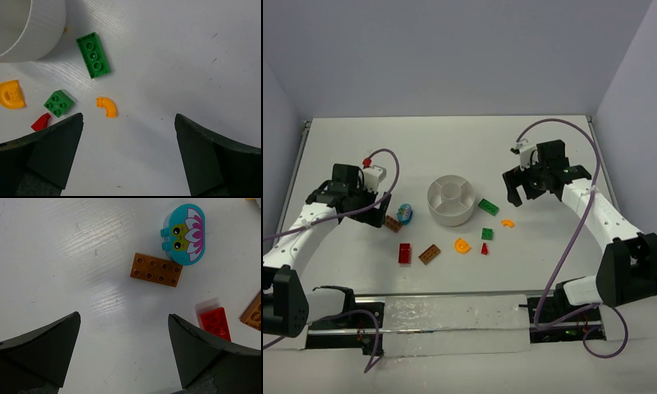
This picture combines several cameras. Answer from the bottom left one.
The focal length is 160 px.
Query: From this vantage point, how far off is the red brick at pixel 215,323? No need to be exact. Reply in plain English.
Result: The depth is 22 centimeters.
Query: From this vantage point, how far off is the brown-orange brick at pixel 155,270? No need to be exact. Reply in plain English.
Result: The depth is 21 centimeters.
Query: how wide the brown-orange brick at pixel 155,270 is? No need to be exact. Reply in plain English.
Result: Somewhere near 3 centimeters.
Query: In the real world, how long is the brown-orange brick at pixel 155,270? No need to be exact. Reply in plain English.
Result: It's 6 centimeters long.
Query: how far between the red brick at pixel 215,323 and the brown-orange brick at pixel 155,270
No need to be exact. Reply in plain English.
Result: Around 11 centimeters.
